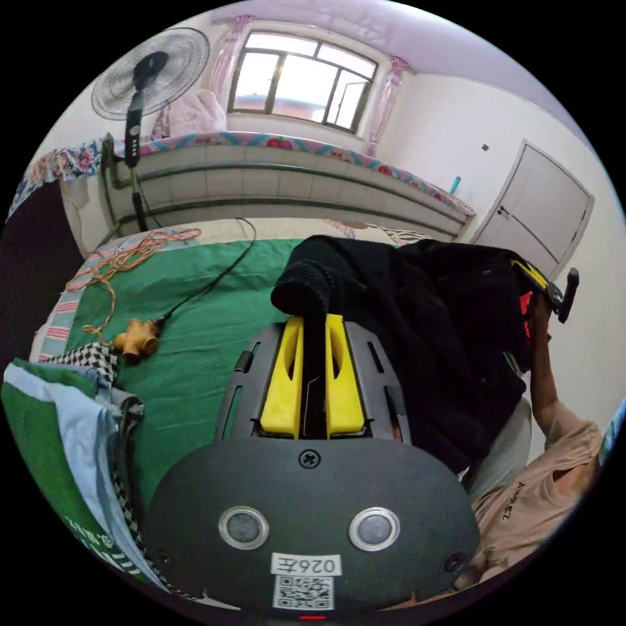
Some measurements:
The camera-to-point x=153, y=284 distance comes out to 349mm.
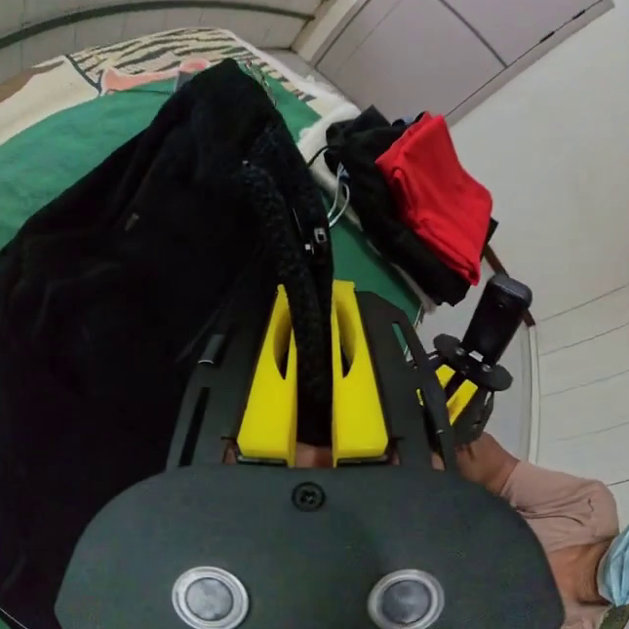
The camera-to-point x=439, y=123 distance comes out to 425mm.
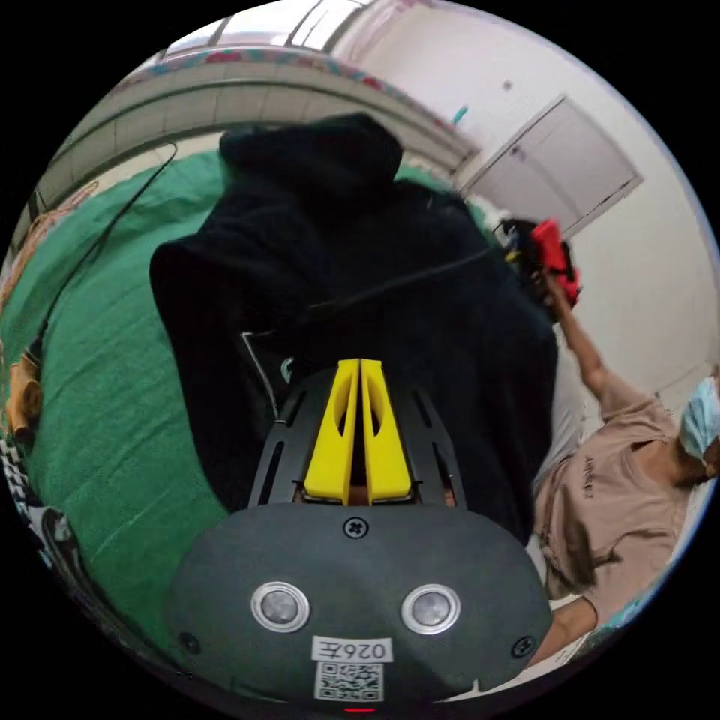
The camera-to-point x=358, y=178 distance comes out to 207mm.
